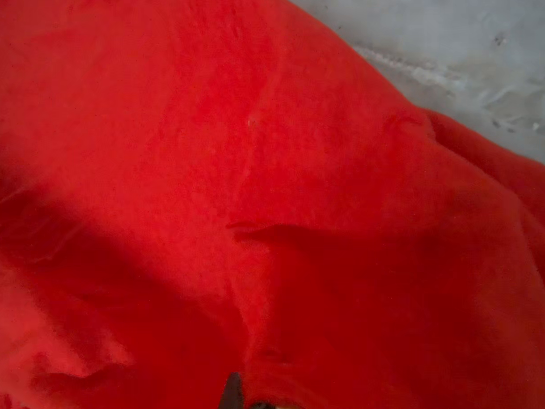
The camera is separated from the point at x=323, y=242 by 0.142m.
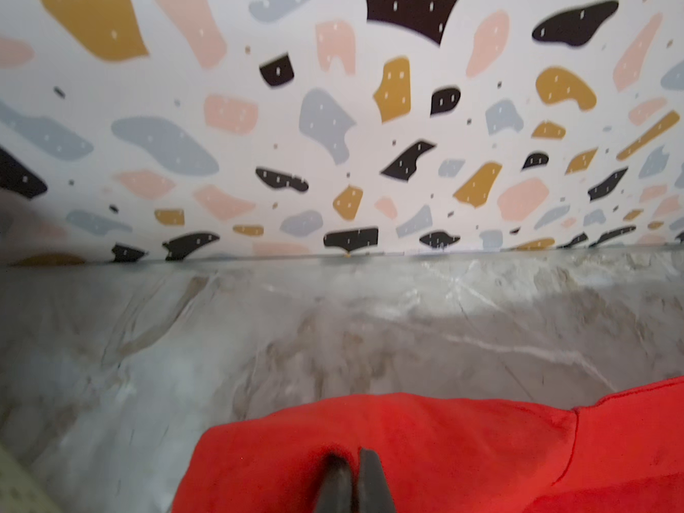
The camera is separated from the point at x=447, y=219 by 0.355m.
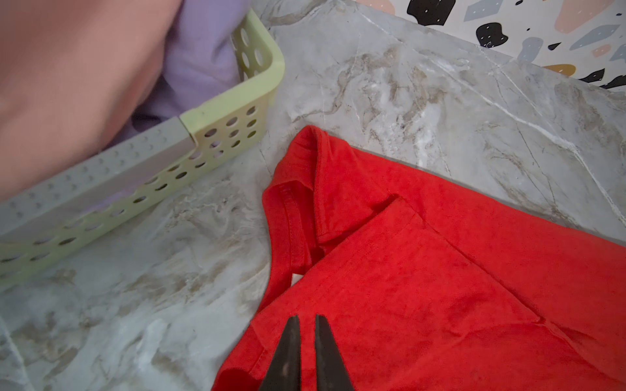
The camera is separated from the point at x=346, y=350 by 0.171m.
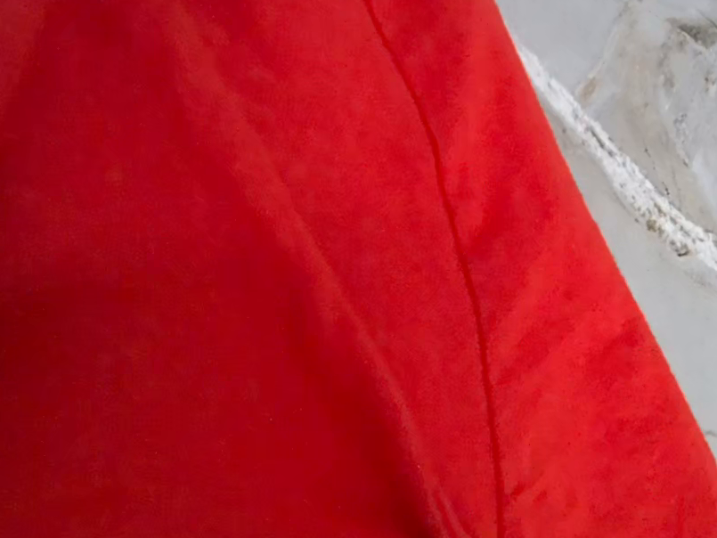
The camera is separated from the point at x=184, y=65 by 0.094m.
